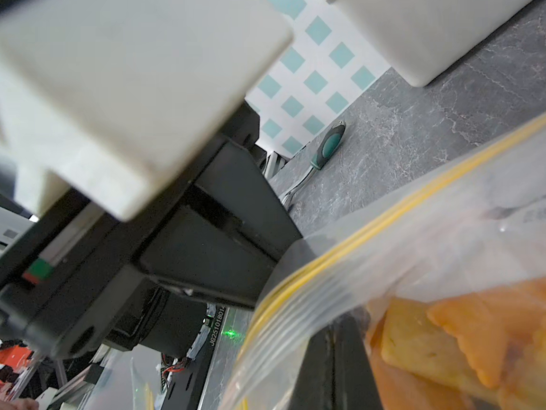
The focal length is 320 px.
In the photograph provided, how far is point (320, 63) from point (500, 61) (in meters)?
0.30

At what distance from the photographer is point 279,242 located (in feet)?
0.37

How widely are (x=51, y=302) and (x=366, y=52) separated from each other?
1.557ft

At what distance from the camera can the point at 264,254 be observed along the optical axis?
0.11 meters

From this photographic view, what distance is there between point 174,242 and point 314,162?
320 millimetres

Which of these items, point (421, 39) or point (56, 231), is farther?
point (421, 39)

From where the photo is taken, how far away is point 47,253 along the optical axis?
9.6cm

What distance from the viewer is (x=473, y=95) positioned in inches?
8.99

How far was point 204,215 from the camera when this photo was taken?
0.365 ft

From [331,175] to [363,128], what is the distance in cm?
6.5

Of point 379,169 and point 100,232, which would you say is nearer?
point 100,232

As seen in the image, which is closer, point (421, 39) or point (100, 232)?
point (100, 232)

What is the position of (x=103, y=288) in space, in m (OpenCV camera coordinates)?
(-0.043, 0.020, 0.096)

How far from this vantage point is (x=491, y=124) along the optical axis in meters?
0.20

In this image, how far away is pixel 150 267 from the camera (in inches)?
3.99

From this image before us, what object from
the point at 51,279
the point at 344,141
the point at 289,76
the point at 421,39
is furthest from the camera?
the point at 289,76

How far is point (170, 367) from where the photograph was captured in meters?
0.45

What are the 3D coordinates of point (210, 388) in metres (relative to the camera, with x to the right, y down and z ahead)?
(-0.057, 0.168, 0.359)

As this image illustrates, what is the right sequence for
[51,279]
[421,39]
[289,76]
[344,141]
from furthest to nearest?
[289,76], [344,141], [421,39], [51,279]

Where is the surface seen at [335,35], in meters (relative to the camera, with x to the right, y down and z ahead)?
(0.094, -0.238, 0.447)

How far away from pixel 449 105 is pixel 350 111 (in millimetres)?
185

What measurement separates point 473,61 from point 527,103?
88 mm

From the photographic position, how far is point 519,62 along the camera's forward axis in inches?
7.92
